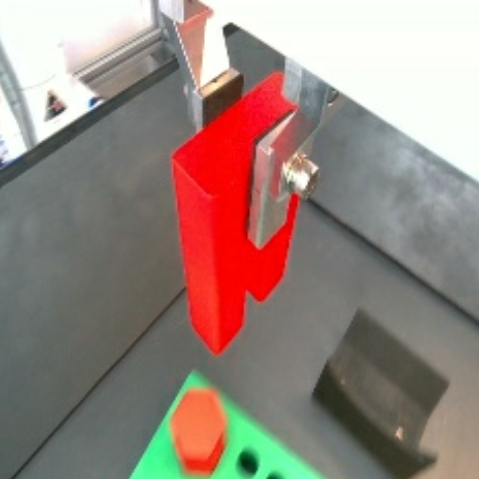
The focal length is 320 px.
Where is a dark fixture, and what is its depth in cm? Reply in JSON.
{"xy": [385, 393], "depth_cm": 40.5}
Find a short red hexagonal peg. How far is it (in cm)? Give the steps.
Location: (201, 428)
Edge pixels: (172, 431), (224, 431)
Span in pixels = 224 - 172 = 52 px
Actual span ≈ 4.7 cm
Depth = focal length · actual span / span in pixels = 320 · 4.7 / 52 = 28.9 cm
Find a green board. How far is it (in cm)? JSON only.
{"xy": [157, 471], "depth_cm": 32.4}
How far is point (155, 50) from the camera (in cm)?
94.5
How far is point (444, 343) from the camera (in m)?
0.444
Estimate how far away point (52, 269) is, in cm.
38.5
